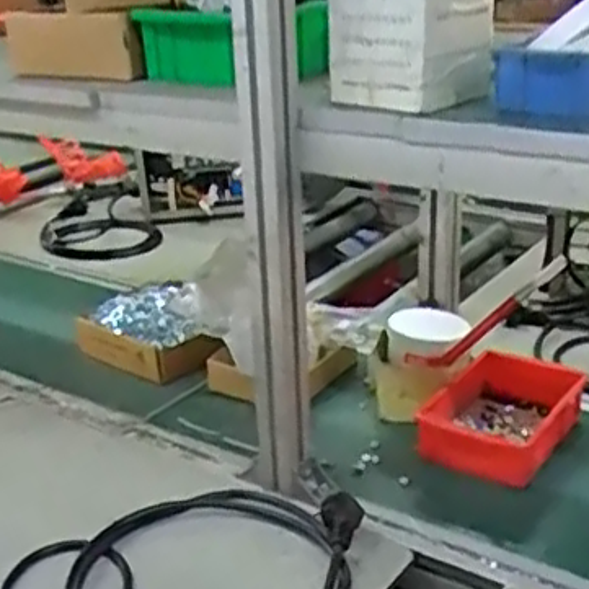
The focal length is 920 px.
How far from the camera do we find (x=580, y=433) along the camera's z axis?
104.9 centimetres

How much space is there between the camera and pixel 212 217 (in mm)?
1845

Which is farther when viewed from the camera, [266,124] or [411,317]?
[411,317]

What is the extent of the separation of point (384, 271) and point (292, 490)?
3.047 feet

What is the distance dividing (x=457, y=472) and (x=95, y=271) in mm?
1009

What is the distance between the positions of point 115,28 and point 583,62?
1.876ft

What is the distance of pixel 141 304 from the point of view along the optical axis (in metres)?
1.274

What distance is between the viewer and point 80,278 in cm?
179.9

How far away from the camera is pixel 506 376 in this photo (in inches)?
44.05

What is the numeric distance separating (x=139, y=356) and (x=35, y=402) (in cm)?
15.5

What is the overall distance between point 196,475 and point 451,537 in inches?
11.41

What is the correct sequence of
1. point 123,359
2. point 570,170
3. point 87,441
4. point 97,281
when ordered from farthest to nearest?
point 97,281, point 123,359, point 87,441, point 570,170

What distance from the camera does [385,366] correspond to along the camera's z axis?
1099mm

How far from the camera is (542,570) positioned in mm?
852

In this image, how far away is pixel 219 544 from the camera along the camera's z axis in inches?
35.29

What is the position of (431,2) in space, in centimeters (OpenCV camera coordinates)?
(10.8, -22.9, 73.9)

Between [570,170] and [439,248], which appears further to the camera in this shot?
[439,248]

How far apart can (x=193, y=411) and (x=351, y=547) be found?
1.218ft

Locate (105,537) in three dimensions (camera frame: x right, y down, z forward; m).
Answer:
(-0.185, 0.237, 0.889)

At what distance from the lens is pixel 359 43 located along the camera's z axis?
78.7 centimetres

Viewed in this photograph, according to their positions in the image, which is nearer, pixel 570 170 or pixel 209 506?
pixel 570 170

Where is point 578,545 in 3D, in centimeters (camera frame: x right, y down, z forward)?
(27.8, 24.6, 89.1)

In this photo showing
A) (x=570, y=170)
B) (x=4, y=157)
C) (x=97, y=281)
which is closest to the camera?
(x=570, y=170)
